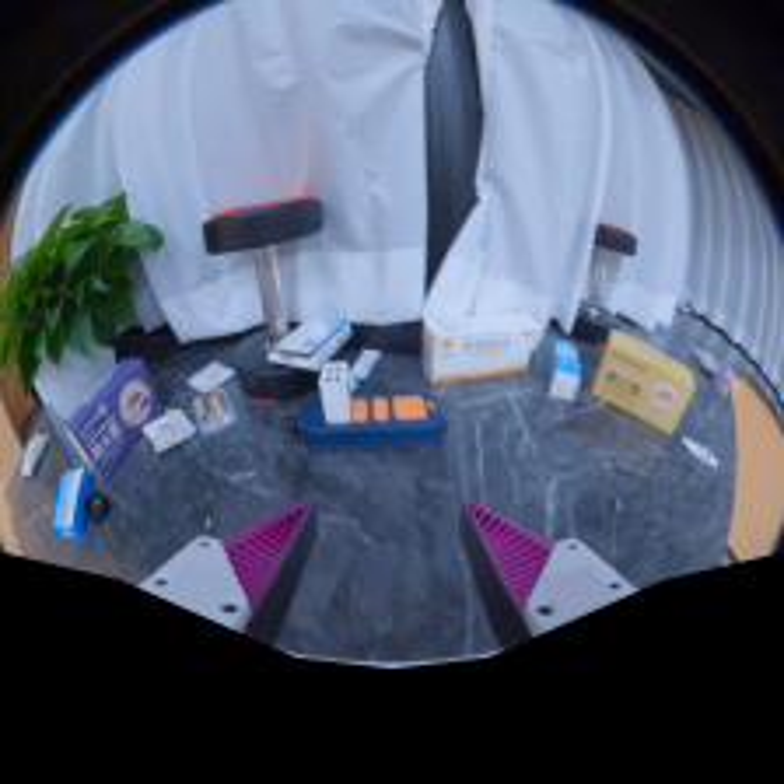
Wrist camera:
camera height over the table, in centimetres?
The camera is at 25.8cm.
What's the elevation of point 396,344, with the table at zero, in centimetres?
It's 1.9cm up.
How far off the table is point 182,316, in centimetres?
Its height is 10.1cm.
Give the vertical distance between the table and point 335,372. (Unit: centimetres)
It's 8.3cm up.
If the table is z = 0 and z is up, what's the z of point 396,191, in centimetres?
It's 26.5cm up.
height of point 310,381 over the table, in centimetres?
Its height is 2.1cm.
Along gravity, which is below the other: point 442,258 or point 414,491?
Point 414,491 is lower.
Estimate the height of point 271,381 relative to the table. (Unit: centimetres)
It's 3.7cm up.
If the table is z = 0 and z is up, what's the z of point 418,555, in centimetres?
It's 0.0cm up.
